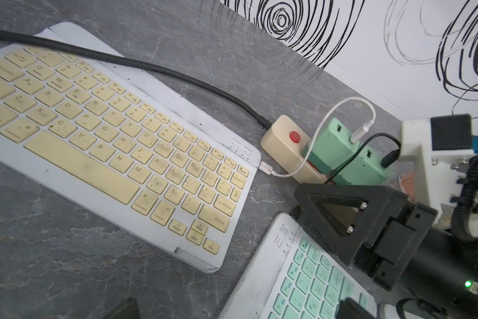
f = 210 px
1. How far do the fingertips need to slide left or right to match up with the power strip at (278, 134) in centimetres? Just the number. Positive means right.
+4.7
2. What advance is still needed to bring the fingertips level with the power strip at (278, 134) in centimetres? Just the number.
18.8
3. Work out whether, in its camera frame, the gripper shifts up or down to point straight at the power strip at (278, 134).
up
